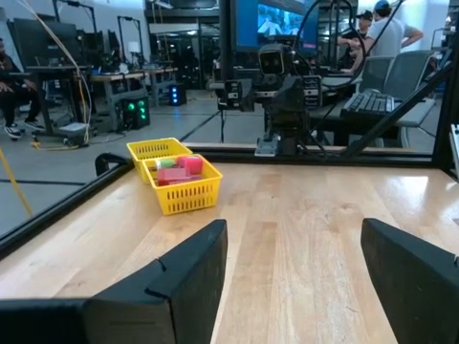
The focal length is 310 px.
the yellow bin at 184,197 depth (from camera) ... 49.4 cm.
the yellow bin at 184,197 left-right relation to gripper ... Left.
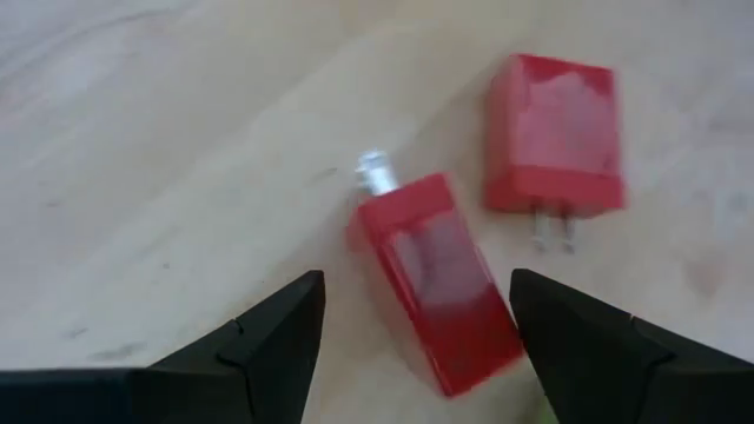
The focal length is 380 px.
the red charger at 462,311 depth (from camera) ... 10.2 cm.
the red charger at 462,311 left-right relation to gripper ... Right.
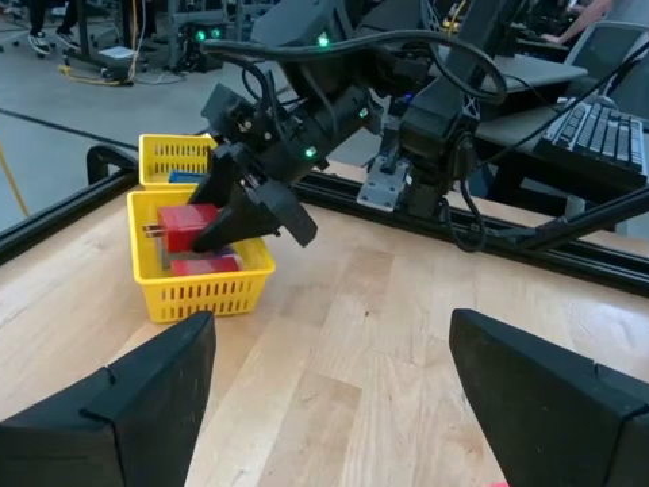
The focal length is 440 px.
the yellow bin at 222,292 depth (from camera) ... 36.3 cm.
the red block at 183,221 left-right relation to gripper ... Left.
